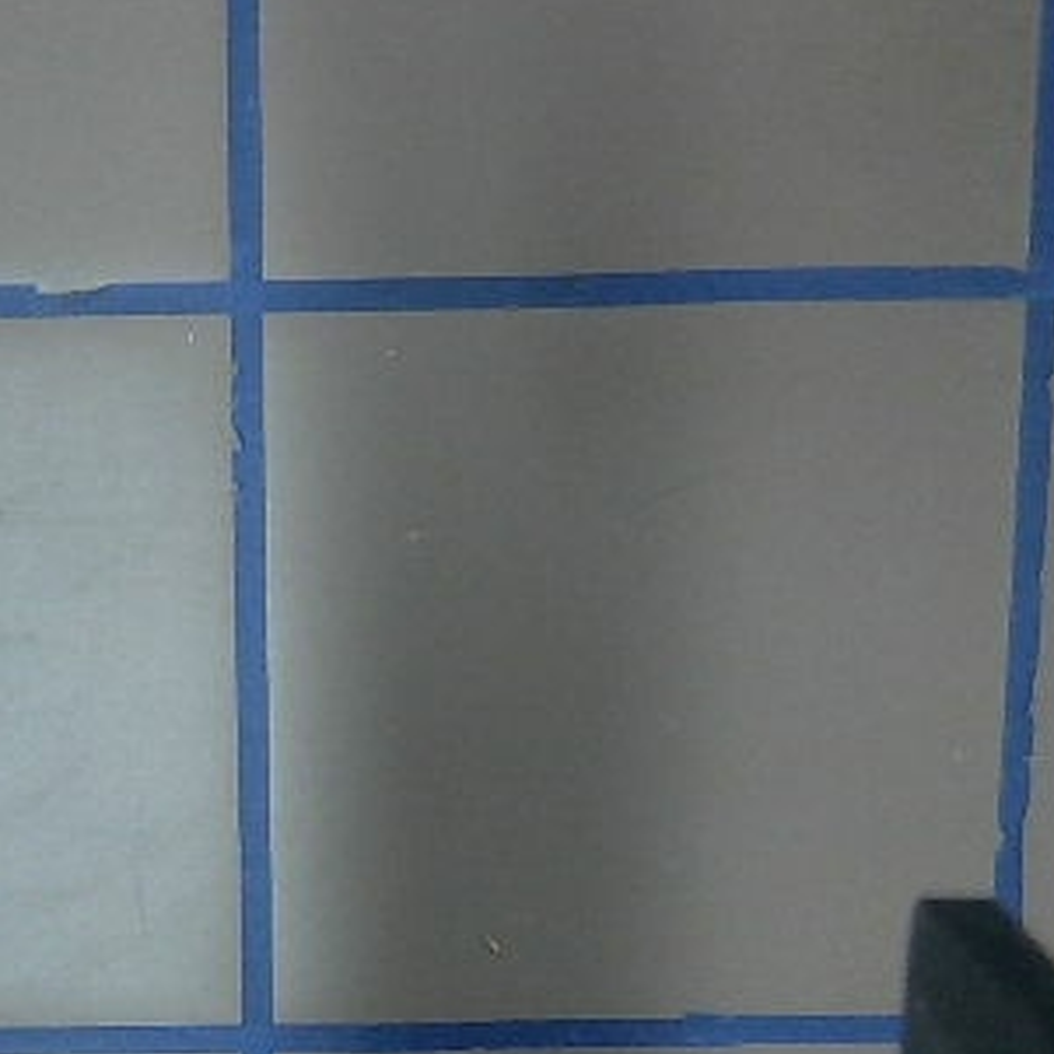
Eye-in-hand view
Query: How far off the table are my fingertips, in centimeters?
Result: The fingertips are 34.9 centimetres off the table.
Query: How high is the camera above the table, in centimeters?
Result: The camera is 50.1 centimetres above the table.
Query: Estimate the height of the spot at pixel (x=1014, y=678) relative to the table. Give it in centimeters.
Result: The spot at pixel (x=1014, y=678) is 0.0 centimetres above the table.
